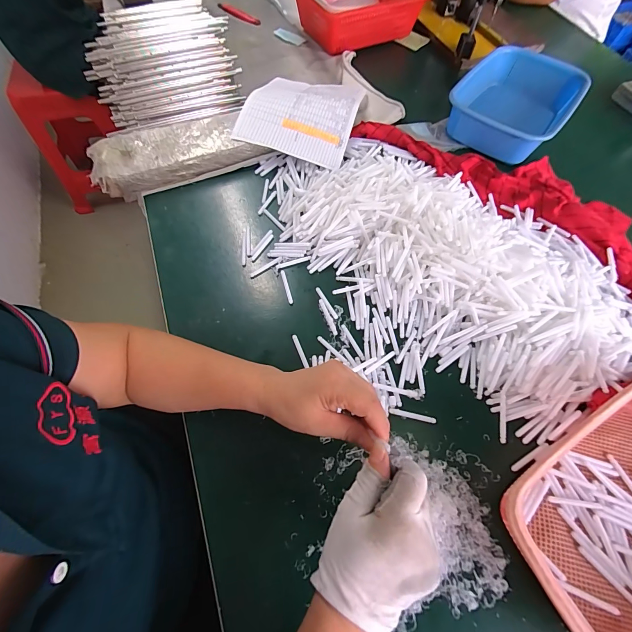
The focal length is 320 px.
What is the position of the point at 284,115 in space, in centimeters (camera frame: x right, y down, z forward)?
(-5.9, -37.4, 59.1)

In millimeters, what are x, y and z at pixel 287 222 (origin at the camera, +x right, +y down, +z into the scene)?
(-49, -158, 535)

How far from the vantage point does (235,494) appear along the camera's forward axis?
364mm

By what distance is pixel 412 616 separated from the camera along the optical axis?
315 mm

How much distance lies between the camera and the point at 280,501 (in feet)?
1.178

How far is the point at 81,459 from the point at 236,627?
0.223 m

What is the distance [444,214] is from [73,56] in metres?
1.204

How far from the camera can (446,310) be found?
0.460 m

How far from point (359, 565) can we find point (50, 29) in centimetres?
142.0

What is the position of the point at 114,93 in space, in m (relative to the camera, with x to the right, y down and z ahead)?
(-0.367, -0.404, 0.576)

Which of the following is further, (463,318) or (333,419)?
(463,318)

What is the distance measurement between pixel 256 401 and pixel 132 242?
128.5cm

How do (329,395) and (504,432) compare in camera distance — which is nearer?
(329,395)

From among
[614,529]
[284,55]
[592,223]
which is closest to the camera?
[614,529]

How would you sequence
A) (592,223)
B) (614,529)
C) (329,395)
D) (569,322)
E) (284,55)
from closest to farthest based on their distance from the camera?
(329,395) < (614,529) < (569,322) < (592,223) < (284,55)

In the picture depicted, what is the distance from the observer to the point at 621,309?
45.9 centimetres

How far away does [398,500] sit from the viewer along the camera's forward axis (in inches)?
9.74

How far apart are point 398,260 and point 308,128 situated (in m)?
0.328

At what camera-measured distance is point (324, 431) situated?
0.298 meters

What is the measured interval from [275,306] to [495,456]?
1.128 feet

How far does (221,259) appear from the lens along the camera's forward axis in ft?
1.634

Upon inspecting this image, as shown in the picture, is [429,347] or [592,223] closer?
[429,347]

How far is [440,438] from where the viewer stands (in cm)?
39.3
